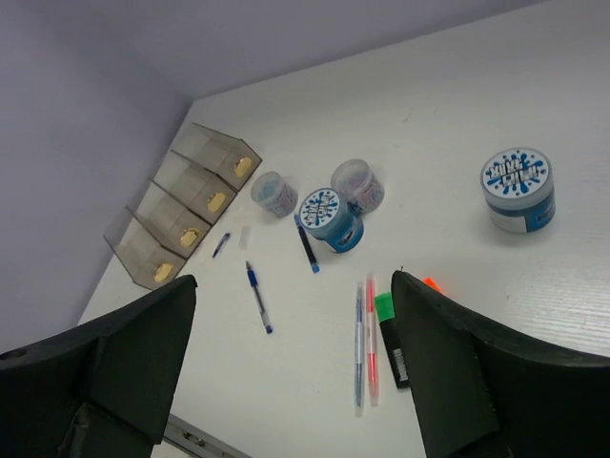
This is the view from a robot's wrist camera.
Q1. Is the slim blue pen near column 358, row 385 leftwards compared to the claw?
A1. nope

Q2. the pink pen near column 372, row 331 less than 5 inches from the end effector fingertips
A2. nope

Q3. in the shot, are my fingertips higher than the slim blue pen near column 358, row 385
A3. yep

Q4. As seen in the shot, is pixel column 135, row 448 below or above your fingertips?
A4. below

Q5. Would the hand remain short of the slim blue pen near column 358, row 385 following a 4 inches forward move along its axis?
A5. nope

